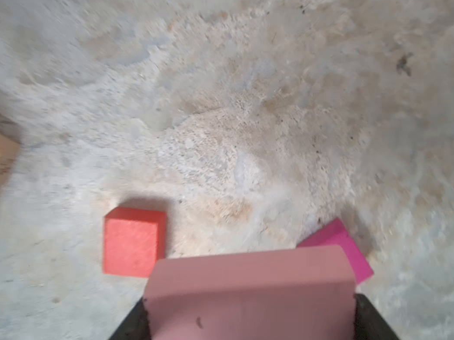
### Which half of the photo should I crop off to remove the red cube seen at (x=135, y=228), right or left? Return JSON.
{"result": "left"}

### Sweeping the magenta cube seen at (x=332, y=235) away from the red cube seen at (x=135, y=228) means moving it which way in the image, left or right? Return JSON.
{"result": "right"}

